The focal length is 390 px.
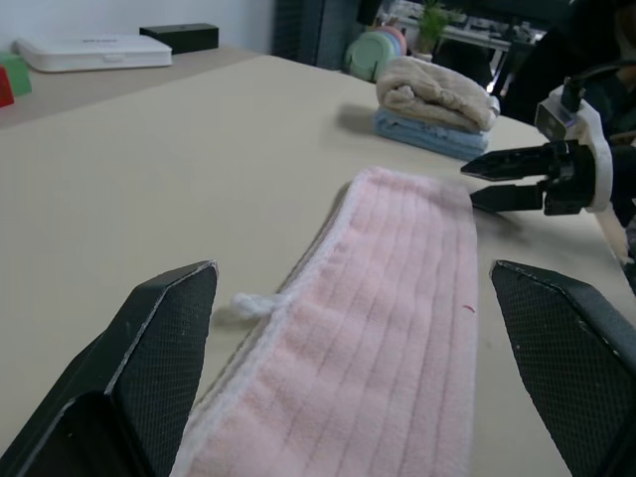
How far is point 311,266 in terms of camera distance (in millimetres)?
267

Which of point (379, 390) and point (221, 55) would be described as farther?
point (221, 55)

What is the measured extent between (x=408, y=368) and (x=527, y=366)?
136mm

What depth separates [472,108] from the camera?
48.7 centimetres

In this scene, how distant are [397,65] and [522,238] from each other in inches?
12.50

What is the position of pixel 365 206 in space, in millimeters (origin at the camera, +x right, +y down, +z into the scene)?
(42, -30, 351)

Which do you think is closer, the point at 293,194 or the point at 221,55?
the point at 293,194

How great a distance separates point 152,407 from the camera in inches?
2.56

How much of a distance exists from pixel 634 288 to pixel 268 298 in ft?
1.003

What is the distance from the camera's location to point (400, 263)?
290 mm

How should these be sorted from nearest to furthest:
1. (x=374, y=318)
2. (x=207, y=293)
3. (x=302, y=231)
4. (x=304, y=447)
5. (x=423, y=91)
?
(x=207, y=293) → (x=304, y=447) → (x=374, y=318) → (x=302, y=231) → (x=423, y=91)

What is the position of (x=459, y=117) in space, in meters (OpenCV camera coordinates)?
(0.179, -0.154, 0.493)

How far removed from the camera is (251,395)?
18.3 centimetres

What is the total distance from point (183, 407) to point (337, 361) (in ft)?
0.457

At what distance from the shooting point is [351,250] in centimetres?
29.3

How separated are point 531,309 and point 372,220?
25.3 cm

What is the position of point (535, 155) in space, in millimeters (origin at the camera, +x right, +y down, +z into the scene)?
(186, -72, 333)

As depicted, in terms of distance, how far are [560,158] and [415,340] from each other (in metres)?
0.212

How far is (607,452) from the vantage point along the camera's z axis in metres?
0.062

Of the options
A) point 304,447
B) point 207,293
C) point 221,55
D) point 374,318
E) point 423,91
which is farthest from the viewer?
point 221,55

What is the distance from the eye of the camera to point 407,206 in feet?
1.206

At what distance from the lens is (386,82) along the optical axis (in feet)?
1.619
